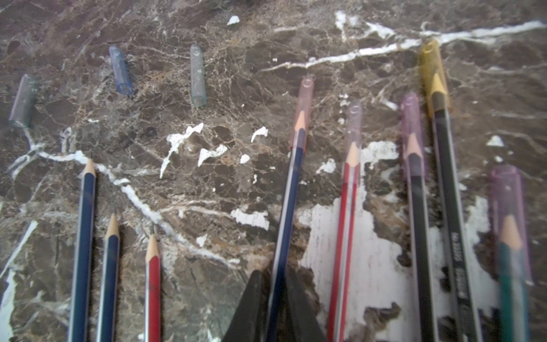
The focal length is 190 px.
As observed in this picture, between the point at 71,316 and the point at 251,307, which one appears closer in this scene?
the point at 251,307

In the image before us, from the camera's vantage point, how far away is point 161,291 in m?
0.106

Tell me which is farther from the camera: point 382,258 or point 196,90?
point 196,90

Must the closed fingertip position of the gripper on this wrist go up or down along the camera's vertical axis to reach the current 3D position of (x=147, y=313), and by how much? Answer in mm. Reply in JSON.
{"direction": "down", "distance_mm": 17}

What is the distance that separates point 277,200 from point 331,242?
0.035 m

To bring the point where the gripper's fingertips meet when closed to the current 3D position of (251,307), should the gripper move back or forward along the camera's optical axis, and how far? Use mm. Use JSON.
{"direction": "back", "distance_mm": 26}

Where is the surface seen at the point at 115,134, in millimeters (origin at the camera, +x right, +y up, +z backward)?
(-117, 26, -144)

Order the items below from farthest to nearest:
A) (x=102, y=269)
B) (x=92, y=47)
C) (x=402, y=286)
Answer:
1. (x=92, y=47)
2. (x=102, y=269)
3. (x=402, y=286)

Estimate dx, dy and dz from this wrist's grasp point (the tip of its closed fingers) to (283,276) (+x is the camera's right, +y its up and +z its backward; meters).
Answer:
(0.006, 0.002, 0.000)

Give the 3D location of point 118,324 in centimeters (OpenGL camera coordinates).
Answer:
(-8.4, -7.8, -10.5)

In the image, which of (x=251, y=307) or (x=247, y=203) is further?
(x=247, y=203)

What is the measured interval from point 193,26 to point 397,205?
19.9cm

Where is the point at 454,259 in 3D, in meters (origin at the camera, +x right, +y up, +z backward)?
(0.082, -0.037, -0.086)

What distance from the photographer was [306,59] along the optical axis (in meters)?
0.136

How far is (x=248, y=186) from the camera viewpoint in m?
0.116

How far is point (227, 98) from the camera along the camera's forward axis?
0.448 feet

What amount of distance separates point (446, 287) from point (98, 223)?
0.198m

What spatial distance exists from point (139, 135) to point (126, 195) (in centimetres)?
4.1

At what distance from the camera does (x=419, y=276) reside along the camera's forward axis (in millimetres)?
86

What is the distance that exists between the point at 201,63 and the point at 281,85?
2.52 inches

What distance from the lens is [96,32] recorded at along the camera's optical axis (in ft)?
0.598

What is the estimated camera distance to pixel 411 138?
4.06 inches

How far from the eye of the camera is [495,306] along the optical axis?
0.083 metres

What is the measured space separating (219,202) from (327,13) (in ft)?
0.495

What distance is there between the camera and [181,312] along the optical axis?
0.334 feet

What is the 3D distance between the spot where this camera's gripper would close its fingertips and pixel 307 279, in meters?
0.018

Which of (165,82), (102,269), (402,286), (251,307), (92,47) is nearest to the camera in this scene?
(251,307)
